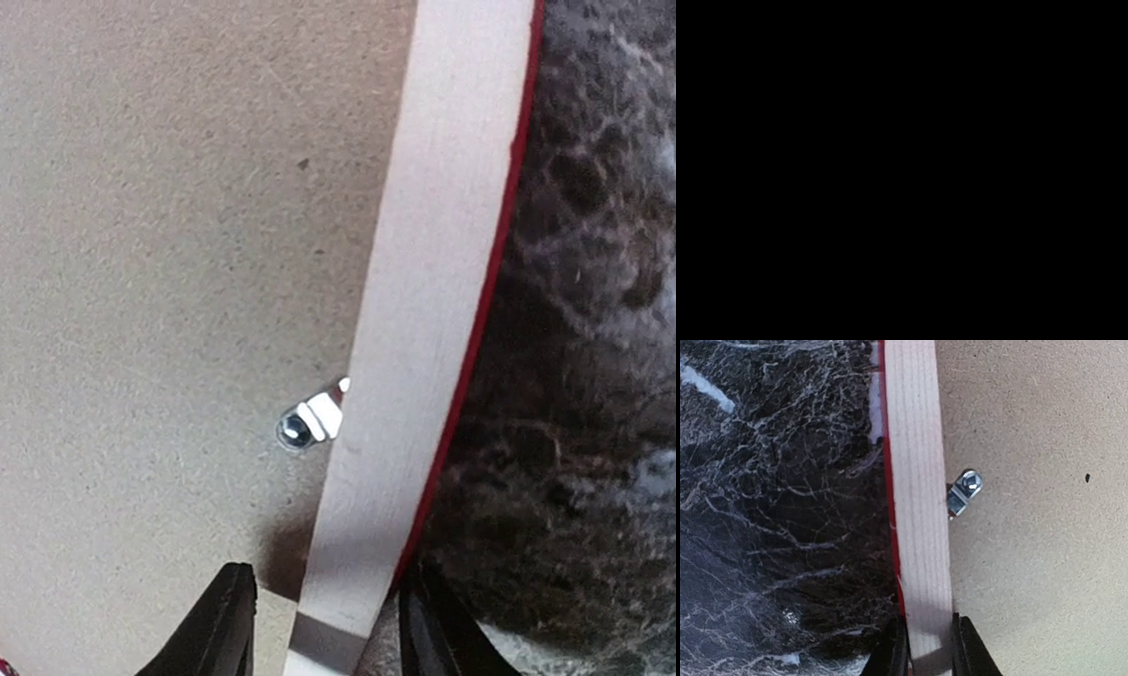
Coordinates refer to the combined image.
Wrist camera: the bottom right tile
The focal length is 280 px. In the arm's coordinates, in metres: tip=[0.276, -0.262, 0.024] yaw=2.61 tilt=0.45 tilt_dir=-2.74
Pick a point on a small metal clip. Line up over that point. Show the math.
Small metal clip: pixel (964, 493)
Going straight down, the gripper lands at: (929, 628)
Error right in the image ≈ 0.012 m
Error up in the image ≈ 0.049 m
Image right, in the arm's axes = (cos(yaw), sin(yaw)) = (cos(2.61), sin(2.61)) = (-0.862, 0.507)
Image up, in the arm's axes = (-sin(yaw), cos(yaw)) = (-0.507, -0.862)
Move = error right × image right + error up × image up = 0.012 × (-0.862, 0.507) + 0.049 × (-0.507, -0.862) = (-0.035, -0.036) m
New position = tip + move = (0.276, -0.262) + (-0.035, -0.036) = (0.241, -0.298) m
Length of the move = √((-0.035)² + (-0.036)²) = 0.050 m
Lined up before the move (within 0.02 m)? 0.050 ≥ 0.02, so no
